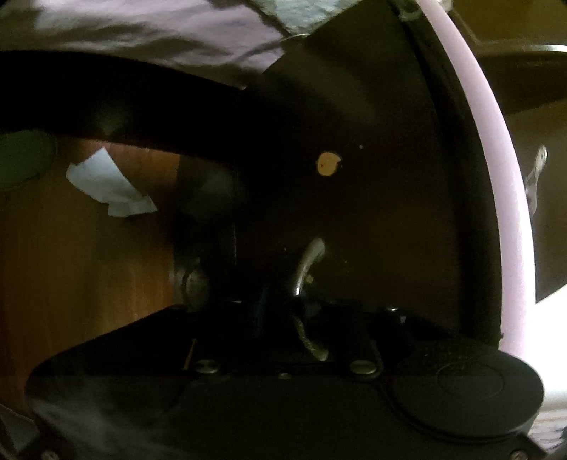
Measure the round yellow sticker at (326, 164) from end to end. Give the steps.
Actual size ≈ 1.7 cm
Edge pixels: (321, 175), (333, 152)
Size in the image = √((333 - 321)² + (175 - 152)²) = 26 px
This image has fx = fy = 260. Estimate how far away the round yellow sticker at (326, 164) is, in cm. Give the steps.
Depth = focal length · actual size / size in the image = 260 · 1.7 / 26 = 17.0 cm
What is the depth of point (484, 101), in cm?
8.6
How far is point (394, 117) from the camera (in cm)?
13.2
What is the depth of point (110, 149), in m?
0.39
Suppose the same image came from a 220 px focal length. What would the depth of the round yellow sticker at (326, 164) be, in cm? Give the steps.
Depth = focal length · actual size / size in the image = 220 · 1.7 / 26 = 14.4 cm
